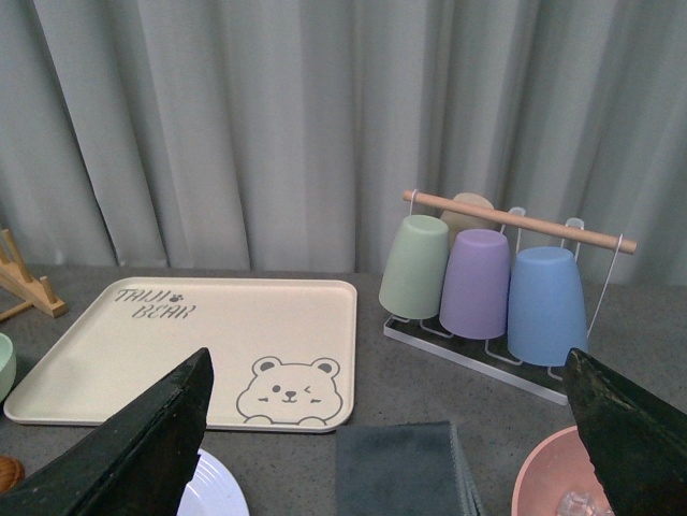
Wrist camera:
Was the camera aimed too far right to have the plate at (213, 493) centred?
Yes
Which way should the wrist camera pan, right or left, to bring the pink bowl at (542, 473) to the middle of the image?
Right
